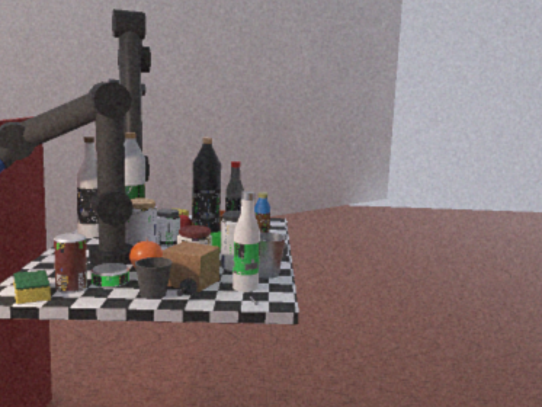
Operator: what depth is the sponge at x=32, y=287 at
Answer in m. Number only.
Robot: 1.19
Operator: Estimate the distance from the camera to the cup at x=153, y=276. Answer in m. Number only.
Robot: 1.21
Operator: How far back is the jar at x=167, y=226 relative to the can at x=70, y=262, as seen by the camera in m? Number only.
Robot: 0.39
